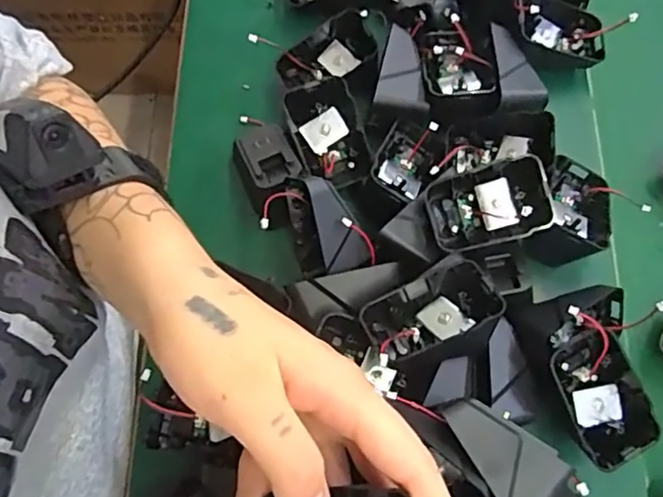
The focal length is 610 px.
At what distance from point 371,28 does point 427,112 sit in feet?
0.249

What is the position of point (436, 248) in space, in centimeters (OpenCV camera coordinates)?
(6.2, 0.0, 34.8)

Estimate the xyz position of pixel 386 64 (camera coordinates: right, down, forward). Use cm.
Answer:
(3.7, -11.8, 39.0)

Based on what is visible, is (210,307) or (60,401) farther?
(60,401)

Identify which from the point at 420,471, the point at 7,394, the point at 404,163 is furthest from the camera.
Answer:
the point at 404,163

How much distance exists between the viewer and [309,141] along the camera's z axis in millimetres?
407

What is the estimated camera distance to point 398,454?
21.8 cm

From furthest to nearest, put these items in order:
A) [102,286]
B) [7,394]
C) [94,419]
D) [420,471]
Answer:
[94,419] → [102,286] → [7,394] → [420,471]

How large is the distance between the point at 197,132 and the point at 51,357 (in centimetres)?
19.9

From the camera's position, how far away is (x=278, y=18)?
46.9 centimetres

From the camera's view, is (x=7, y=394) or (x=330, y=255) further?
(x=330, y=255)

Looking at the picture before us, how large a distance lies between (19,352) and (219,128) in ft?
0.726

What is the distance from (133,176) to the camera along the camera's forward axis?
0.303m

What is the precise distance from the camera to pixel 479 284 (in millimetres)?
319

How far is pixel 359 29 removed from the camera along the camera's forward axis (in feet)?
1.361

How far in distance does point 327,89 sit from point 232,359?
0.233m

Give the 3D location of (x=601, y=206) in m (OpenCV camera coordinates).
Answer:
(0.171, -0.027, 0.368)

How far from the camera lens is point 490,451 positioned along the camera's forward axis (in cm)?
26.8

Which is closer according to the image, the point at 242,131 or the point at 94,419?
the point at 94,419

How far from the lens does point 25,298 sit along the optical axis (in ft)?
0.849

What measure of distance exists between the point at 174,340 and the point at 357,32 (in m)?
0.274

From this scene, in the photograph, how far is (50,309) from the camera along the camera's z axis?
0.274 m

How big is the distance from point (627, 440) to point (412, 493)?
16.1cm
